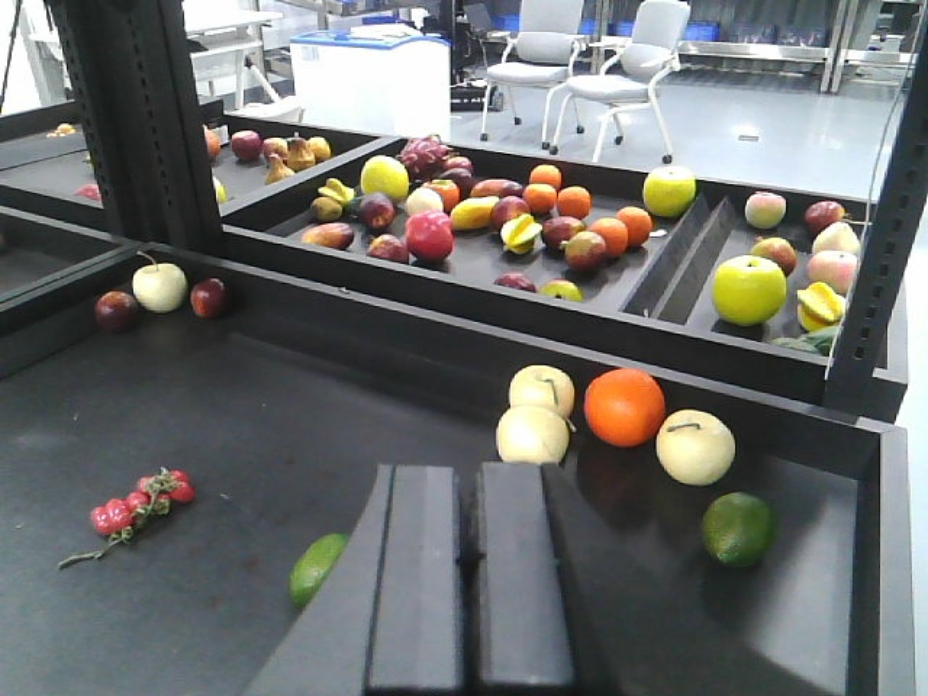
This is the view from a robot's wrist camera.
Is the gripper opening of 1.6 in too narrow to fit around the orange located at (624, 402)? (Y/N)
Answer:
Y
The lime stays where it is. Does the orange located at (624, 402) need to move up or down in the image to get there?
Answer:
down
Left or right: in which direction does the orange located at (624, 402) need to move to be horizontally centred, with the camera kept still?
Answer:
left
